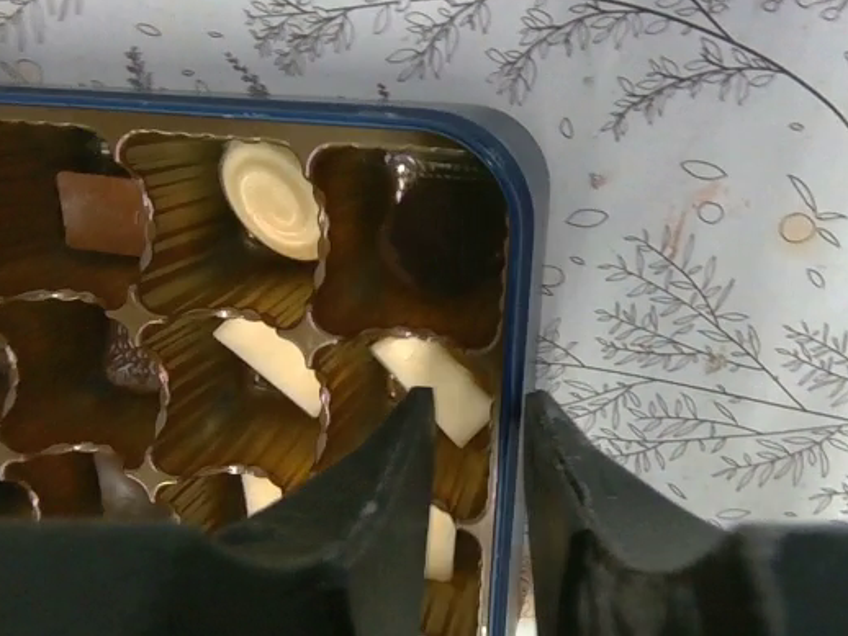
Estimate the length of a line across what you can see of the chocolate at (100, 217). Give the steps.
Actual size: about 2.1 cm
Edge pixels: (97, 252), (104, 175)
Size in pixels = sqrt((104 - 97)^2 + (252 - 175)^2) = 77 px
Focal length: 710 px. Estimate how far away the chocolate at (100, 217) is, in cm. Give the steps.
Distance from the camera = focal length * actual size / size in pixels = 710 * 2.1 / 77 = 19.4 cm
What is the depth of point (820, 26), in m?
0.167
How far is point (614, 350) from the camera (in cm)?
19.9
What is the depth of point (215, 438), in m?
0.192
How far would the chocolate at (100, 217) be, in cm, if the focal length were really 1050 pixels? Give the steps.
Distance from the camera = focal length * actual size / size in pixels = 1050 * 2.1 / 77 = 28.6 cm
